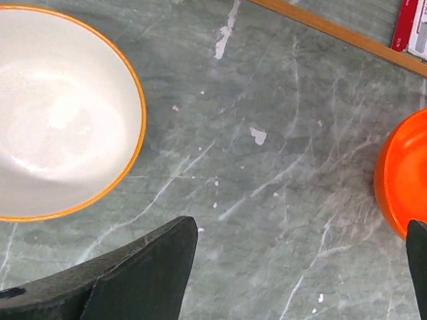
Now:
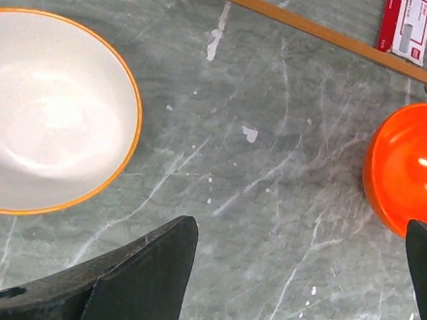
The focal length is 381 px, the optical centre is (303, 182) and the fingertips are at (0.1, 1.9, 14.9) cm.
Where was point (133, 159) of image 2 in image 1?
[137, 161]
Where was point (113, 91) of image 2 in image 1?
[116, 91]
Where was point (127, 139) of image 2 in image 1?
[131, 140]
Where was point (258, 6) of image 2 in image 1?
[269, 2]
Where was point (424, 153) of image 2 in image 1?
out of view
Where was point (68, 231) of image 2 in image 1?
[70, 235]
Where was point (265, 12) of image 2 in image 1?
[276, 8]
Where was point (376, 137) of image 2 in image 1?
[389, 141]
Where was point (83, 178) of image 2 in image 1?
[87, 182]
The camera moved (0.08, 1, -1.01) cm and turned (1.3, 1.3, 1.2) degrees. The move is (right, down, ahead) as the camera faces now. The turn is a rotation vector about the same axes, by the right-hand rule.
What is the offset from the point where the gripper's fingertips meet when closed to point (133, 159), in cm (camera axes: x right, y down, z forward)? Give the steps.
Match in image 1: (137, 161)
Lens distortion: small
Without the rotation = (137, 161) rotated by (-1.3, -1.3, -1.2) degrees = (126, 173)
Disparity in y = 173 − 159 = 14 px
Pixels from centre = 173 − 182 = -9 px
Depth = (focal length × move down − pixels from centre × move ahead) ÷ disparity = (381 × 1 − (-9) × (-1.01)) ÷ 14 = (381 − 9.09) ÷ 14 = 371.91 ÷ 14 = 26.6 cm
Right of the camera = (x − centre x) × depth ÷ focal length = (133 − 303) × 26.6 ÷ 381 = -11.9 cm
Down from the camera = (y − centre y) × depth ÷ focal length = (159 − 182) × 26.6 ÷ 381 = -1.6 cm
From the fingertips = (right, down, depth) − fingertips = (-11.9, -1.6, 26.6) − (0.1, 1.9, 14.9) = (-12.0, -3.5, 11.7) cm
Between the fingers? no
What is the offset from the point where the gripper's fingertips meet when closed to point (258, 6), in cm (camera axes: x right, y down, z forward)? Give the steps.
Match in image 1: (269, 2)
Lens distortion: small
Without the rotation = (269, 2) rotated by (-1.3, -1.3, -1.2) degrees = (257, 13)
Disparity in y = 13 − 6 = 7 px, too small to triangulate
Depth ≈ 28.4 cm
Right of the camera = (x − centre x) × depth ÷ focal length = (258 − 303) × 28.4 ÷ 381 = -3.4 cm
Down from the camera = (y − centre y) × depth ÷ focal length = (6 − 182) × 28.4 ÷ 381 = -13.1 cm
From the fingertips = (right, down, depth) − fingertips = (-3.4, -13.1, 28.4) − (0.1, 1.9, 14.9) = (-3.5, -15.0, 13.5) cm
Between the fingers? no
